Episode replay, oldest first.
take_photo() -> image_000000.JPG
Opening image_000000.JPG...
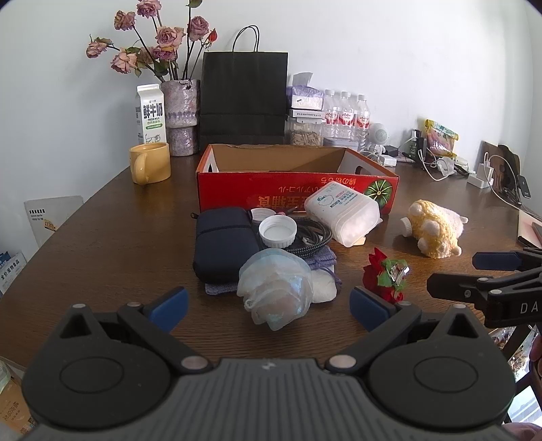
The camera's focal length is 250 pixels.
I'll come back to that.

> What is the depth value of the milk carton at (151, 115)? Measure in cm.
60.5
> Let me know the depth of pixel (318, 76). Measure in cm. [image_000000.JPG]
74.9
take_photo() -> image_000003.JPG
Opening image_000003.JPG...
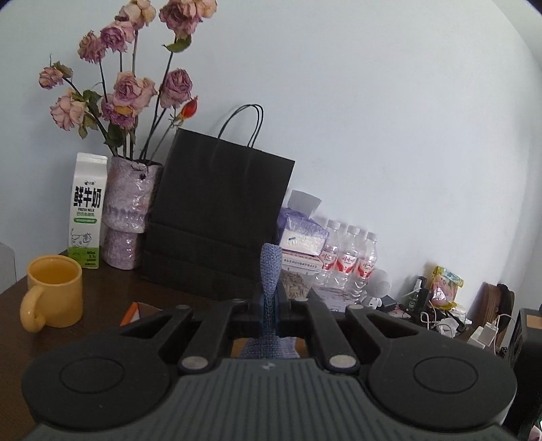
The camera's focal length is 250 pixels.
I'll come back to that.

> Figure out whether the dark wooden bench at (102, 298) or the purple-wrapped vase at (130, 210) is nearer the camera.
dark wooden bench
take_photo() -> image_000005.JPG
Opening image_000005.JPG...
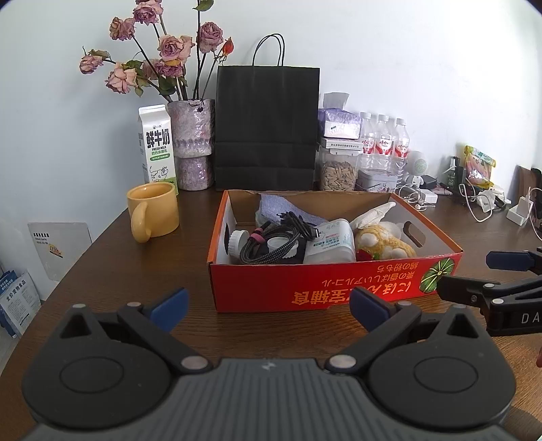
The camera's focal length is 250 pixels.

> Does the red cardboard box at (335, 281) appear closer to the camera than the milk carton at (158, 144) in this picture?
Yes.
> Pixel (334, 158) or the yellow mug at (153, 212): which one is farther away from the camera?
pixel (334, 158)
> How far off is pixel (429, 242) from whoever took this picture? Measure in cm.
34.1
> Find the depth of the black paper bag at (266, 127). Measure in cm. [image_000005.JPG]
58.8
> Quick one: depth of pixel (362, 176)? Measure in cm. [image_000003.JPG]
63.9
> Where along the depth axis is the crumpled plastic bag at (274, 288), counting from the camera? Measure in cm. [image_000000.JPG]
17.9
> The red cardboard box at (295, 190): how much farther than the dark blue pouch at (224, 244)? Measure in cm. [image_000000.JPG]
11.0
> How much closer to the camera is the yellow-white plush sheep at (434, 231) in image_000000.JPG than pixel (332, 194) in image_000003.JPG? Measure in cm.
35.7
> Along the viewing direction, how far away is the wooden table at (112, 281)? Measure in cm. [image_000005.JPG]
31.2
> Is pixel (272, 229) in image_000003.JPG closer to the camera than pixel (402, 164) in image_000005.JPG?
Yes.
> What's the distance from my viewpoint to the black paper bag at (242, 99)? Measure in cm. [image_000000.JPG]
67.2
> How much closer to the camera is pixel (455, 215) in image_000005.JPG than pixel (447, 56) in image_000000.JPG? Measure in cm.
12.7
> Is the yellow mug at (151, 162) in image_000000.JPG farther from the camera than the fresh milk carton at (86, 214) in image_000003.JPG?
Yes.
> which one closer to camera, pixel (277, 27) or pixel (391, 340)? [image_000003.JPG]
pixel (391, 340)
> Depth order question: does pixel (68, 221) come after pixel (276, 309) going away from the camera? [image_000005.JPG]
Yes.
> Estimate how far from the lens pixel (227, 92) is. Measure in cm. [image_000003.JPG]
54.4
